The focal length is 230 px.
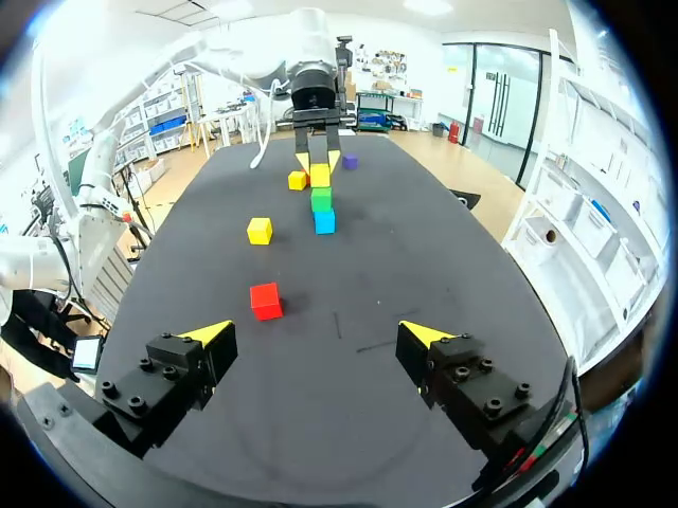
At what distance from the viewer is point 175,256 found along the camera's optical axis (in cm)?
32.2

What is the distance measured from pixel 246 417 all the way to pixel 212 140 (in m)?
4.75

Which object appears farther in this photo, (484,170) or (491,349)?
(484,170)

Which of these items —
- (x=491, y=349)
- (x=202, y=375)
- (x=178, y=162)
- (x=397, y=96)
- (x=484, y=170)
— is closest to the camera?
(x=202, y=375)

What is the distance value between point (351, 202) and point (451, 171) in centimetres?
285.7

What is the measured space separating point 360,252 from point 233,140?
393.1 centimetres

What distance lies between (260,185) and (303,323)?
14.14 inches

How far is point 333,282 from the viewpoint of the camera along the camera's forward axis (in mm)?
290

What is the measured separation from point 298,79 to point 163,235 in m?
0.38

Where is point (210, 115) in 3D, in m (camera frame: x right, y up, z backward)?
(-1.314, 1.503, -2.014)

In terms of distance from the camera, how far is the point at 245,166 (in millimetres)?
589

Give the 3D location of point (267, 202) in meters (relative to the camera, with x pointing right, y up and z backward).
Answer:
(-0.115, 0.088, -0.437)

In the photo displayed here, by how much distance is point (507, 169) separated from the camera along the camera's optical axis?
2.75 m

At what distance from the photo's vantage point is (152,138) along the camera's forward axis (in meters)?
3.30

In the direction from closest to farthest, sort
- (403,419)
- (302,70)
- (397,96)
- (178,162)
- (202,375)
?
(202,375)
(403,419)
(302,70)
(178,162)
(397,96)

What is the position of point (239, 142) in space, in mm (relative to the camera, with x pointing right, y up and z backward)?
(-1384, 1703, -3206)

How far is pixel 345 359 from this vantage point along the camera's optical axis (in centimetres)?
21.2

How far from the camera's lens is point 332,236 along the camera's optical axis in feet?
1.17

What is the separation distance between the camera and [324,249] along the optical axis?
1.100ft

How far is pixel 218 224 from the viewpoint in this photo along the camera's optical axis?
38.6 centimetres

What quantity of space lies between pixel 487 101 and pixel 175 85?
233.89 inches

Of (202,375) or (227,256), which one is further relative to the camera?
(227,256)

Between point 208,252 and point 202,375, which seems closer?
point 202,375
